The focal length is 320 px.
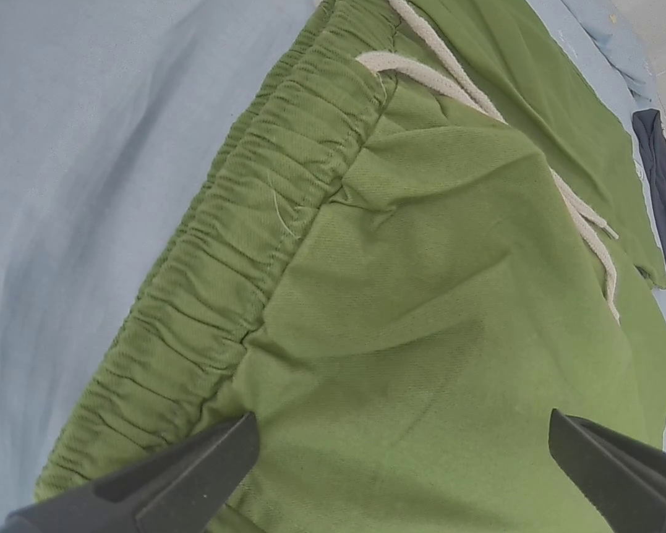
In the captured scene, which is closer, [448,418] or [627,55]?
[448,418]

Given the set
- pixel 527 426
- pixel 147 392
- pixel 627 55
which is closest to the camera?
pixel 147 392

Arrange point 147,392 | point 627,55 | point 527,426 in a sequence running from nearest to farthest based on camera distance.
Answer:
point 147,392 → point 527,426 → point 627,55

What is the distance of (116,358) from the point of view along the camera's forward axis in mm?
78

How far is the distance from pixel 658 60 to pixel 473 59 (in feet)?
4.760

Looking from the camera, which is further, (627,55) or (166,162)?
(627,55)

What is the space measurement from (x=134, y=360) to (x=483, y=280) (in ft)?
0.356

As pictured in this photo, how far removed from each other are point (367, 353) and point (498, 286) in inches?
2.06

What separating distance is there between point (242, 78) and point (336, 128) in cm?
4.5

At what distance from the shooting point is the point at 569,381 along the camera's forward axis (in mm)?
112

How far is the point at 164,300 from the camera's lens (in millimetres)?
83

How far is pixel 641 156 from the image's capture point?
387 millimetres

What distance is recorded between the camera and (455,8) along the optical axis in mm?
133

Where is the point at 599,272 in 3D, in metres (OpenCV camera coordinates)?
(0.154, 0.004, 0.146)

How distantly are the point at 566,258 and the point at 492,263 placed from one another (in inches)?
1.47

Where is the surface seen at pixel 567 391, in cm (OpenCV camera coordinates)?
(10.0, 5.7, 11.1)

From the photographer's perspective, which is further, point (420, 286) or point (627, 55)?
point (627, 55)

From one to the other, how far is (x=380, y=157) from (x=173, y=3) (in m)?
0.103

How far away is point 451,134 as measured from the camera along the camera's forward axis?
0.101 m

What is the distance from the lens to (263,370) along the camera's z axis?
0.089 meters

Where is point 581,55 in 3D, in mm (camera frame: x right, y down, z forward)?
(365, -334, 339)

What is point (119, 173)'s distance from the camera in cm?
8.6

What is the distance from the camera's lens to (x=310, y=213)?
9.2 cm
